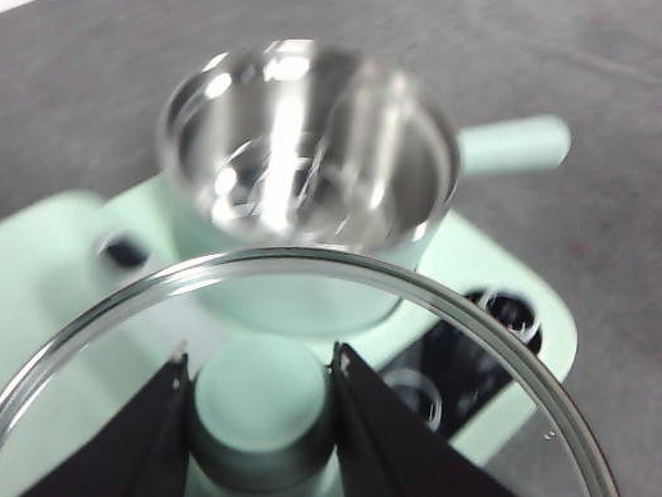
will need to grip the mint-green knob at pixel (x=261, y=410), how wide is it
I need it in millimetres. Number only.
27

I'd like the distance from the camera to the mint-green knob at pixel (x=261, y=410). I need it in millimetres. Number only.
112

